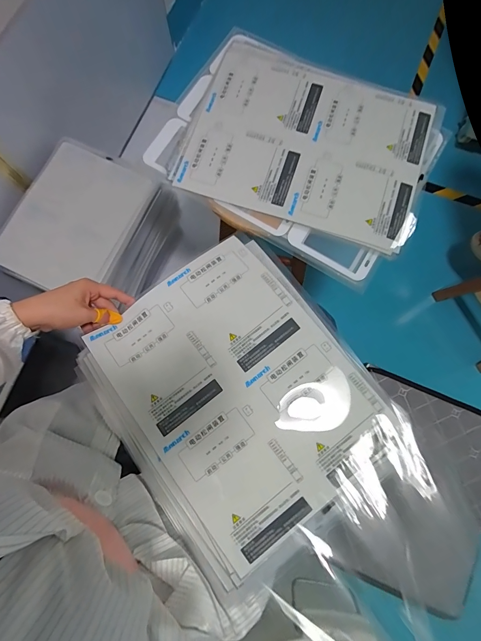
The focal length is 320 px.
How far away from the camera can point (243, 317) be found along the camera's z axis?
18.04 inches

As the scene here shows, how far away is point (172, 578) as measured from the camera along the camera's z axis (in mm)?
330

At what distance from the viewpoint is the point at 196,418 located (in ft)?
1.413

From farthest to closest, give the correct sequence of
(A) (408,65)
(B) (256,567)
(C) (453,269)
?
1. (A) (408,65)
2. (C) (453,269)
3. (B) (256,567)

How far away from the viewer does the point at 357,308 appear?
4.046 ft

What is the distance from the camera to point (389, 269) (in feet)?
3.859

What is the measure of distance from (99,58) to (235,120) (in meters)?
1.147

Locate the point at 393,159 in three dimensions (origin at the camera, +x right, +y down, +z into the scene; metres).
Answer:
(0.246, -0.260, 0.516)

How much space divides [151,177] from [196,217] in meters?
0.212

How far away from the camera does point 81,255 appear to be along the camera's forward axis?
84.5 cm

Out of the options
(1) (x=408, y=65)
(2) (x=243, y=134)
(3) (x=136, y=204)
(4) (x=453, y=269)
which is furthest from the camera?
(1) (x=408, y=65)

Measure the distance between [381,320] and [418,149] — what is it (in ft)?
2.564

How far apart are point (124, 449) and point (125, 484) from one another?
0.209 feet

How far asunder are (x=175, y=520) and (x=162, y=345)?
9.05 inches

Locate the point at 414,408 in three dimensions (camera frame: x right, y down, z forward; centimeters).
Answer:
(31.4, 15.9, 57.9)

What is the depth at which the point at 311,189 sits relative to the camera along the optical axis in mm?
509

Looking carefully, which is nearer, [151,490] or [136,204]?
[151,490]

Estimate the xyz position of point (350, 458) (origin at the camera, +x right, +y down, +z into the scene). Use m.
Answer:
(0.139, 0.176, 0.407)

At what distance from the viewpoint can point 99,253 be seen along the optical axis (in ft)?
2.800

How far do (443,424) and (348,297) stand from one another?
28.36 inches

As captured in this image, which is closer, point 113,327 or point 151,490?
point 151,490

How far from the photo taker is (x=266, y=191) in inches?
20.11

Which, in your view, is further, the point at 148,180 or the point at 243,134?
the point at 148,180
